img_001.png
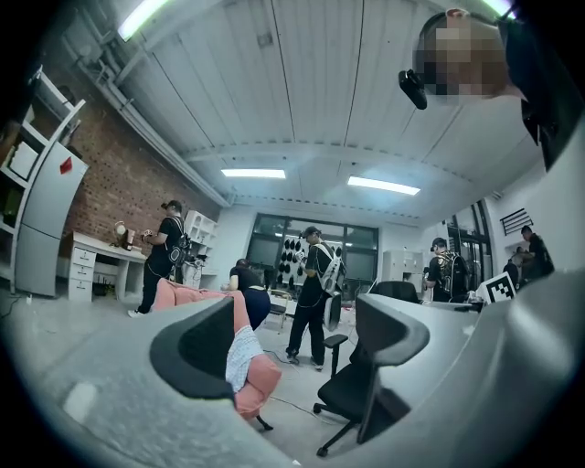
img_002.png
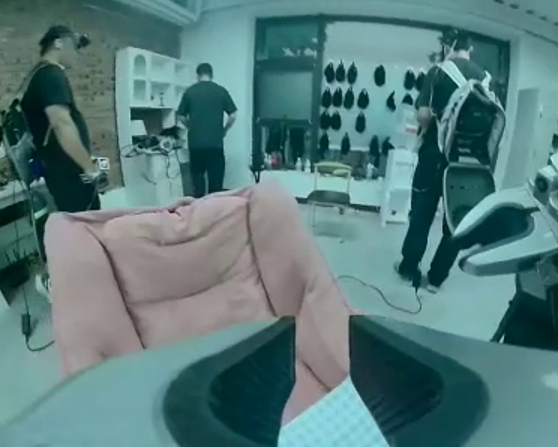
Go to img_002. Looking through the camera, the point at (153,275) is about fifty centimetres away.
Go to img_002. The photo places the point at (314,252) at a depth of sixty centimetres.
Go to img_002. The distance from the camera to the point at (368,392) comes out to nine centimetres.
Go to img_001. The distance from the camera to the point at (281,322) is two hundred forty-six centimetres.
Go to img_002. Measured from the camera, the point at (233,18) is two hundred thirty-four centimetres away.
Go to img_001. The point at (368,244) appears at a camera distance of three hundred thirty-six centimetres.
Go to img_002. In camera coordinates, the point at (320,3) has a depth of two hundred one centimetres.
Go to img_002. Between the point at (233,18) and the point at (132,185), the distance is two hundred forty-seven centimetres.
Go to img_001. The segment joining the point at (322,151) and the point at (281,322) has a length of three hundred thirteen centimetres.
